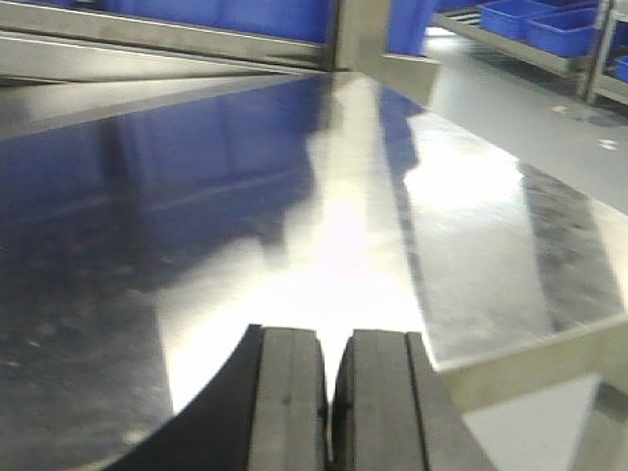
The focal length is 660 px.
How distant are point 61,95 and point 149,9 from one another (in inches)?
6.23

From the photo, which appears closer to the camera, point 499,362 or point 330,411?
point 330,411

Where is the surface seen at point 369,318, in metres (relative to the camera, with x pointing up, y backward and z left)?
(-0.042, -0.333, -0.028)

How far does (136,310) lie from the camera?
1.034ft

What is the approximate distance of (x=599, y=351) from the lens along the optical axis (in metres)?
0.394

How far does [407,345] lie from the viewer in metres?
0.107

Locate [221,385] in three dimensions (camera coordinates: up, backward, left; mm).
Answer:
(-21, -95, 13)

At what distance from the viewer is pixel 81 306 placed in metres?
0.314

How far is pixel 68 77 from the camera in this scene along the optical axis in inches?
26.88

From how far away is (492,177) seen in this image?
0.534 m

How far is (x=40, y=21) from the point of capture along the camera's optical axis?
0.677 m

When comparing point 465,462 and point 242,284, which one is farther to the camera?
point 242,284

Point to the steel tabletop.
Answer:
(236, 205)

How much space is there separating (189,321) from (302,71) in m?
0.524

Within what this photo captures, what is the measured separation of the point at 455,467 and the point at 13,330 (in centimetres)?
26.1

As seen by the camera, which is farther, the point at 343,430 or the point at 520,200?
the point at 520,200

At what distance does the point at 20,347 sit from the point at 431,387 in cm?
23.4

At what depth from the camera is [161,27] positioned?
685 mm
